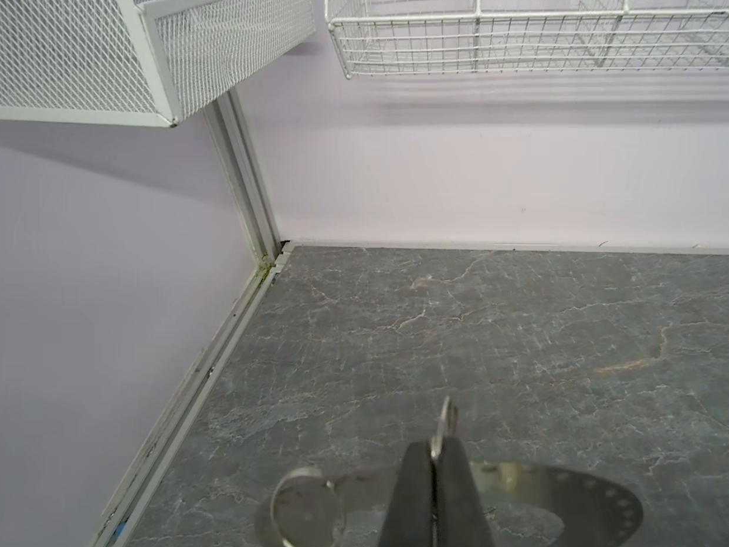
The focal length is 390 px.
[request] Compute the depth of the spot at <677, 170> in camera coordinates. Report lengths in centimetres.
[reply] approx. 46.1 centimetres
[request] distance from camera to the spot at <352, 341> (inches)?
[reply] approx. 18.8 inches
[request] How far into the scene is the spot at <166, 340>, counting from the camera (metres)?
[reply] approx. 0.483 metres
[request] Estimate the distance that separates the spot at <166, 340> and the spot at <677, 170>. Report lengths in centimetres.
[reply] approx. 65.9 centimetres
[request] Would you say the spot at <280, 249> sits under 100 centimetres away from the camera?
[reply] yes
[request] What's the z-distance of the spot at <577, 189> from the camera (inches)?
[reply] approx. 20.0 inches
